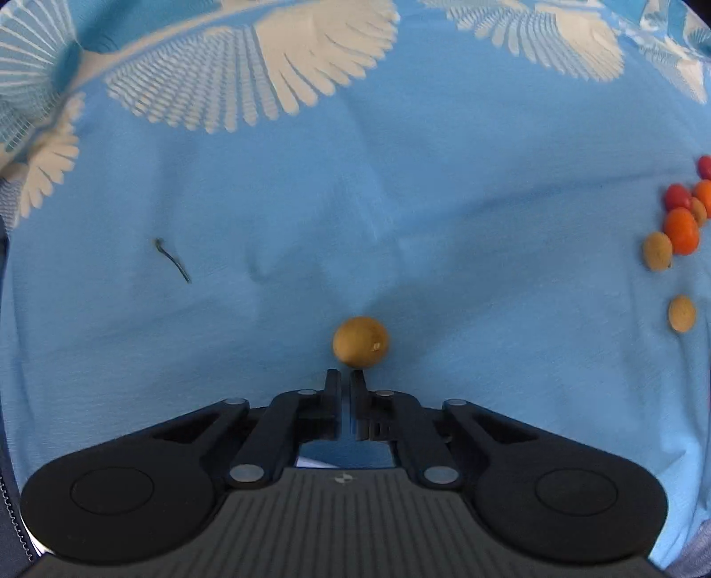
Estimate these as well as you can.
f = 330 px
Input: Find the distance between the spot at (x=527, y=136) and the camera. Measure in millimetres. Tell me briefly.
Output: 175 millimetres from the camera.
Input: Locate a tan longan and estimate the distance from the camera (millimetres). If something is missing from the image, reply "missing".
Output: (x=360, y=341), 144 millimetres
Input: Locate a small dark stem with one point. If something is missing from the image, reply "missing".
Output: (x=175, y=262)
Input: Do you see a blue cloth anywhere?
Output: yes
